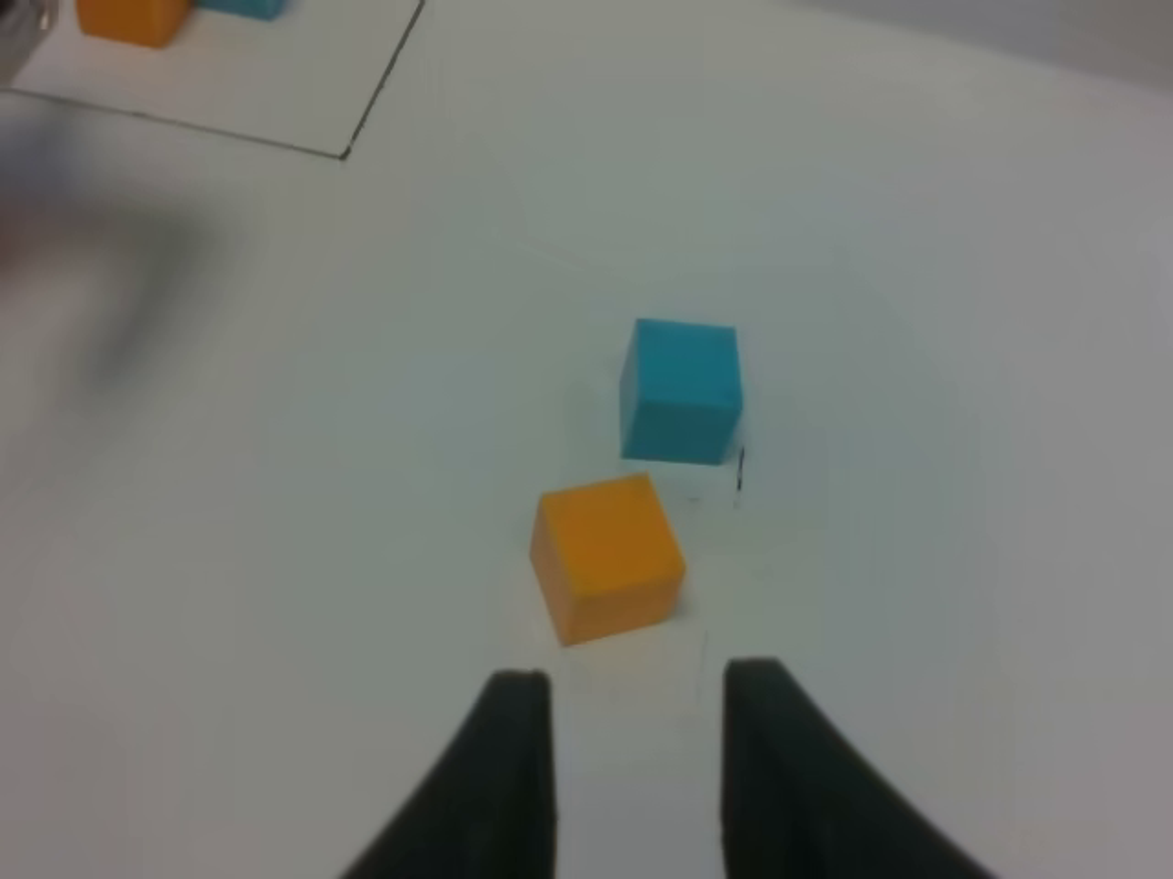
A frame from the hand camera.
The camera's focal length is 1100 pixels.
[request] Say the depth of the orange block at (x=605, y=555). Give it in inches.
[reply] 14.5 inches
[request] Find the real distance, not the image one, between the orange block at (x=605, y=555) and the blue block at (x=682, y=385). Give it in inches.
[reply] 3.2 inches
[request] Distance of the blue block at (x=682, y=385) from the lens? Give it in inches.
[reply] 16.4 inches
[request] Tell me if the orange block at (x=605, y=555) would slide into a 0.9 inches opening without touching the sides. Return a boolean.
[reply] false
